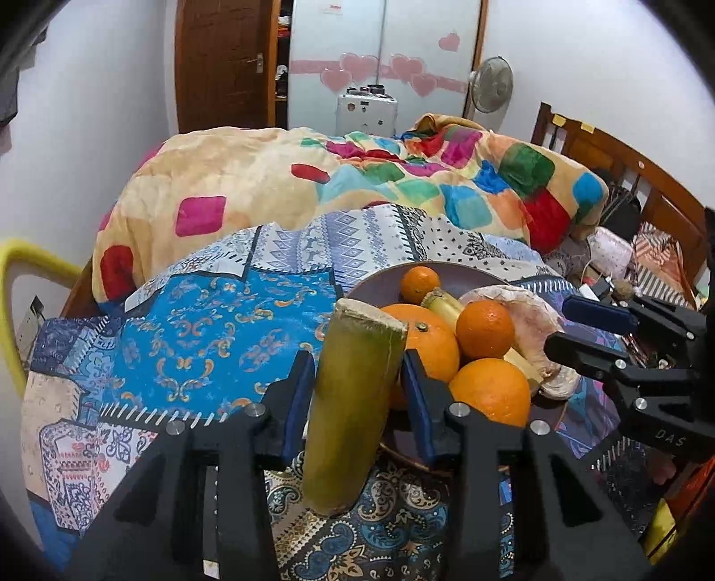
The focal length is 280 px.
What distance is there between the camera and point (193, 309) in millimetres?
220

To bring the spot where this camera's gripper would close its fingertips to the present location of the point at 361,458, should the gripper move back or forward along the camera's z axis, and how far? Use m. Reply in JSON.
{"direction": "back", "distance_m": 0.023}

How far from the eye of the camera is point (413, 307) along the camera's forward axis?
0.163 metres

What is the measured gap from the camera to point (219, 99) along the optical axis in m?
1.733

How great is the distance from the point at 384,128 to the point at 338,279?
1453mm

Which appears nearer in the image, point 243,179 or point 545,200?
point 243,179

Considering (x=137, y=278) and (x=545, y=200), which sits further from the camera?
(x=545, y=200)

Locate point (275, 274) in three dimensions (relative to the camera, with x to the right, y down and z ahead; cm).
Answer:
(-11.2, -1.9, 35.7)

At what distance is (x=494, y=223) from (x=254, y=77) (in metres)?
2.342

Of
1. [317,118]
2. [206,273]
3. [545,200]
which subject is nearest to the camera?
[206,273]

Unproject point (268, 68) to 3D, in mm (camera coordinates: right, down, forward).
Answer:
(-589, -1430, 1286)

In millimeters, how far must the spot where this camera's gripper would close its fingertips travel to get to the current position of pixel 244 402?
93

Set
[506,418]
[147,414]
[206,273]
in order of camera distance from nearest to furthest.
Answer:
[506,418]
[147,414]
[206,273]

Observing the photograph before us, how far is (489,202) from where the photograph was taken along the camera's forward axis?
0.535 metres

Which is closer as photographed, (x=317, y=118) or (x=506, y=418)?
(x=506, y=418)

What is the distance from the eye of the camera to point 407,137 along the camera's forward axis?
997 millimetres

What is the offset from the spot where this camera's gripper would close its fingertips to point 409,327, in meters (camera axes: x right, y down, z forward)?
(0.028, -0.013, 0.016)

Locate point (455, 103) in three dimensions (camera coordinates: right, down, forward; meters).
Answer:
(0.754, -1.454, 1.698)

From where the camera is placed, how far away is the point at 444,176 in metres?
0.576

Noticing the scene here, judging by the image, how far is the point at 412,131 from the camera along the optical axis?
3.285 ft

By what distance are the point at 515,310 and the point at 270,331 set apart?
19.0cm

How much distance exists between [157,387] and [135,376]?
29 millimetres

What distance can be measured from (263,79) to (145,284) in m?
2.294

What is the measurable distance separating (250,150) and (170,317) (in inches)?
21.95

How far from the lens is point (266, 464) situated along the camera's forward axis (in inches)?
2.47

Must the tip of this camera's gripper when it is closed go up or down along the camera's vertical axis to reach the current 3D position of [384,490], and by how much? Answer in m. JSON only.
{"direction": "down", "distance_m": 0.084}

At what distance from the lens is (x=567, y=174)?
0.478 m
